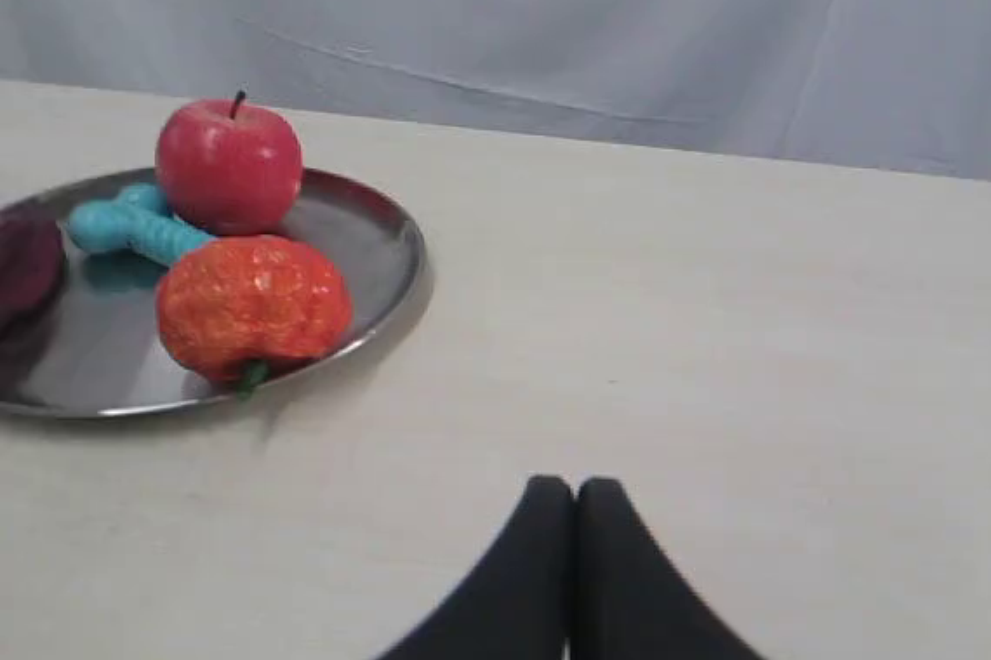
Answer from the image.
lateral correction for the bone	left
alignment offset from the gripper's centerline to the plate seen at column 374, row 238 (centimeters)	left by 10.6, down by 5.9
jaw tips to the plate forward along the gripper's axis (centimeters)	40.7
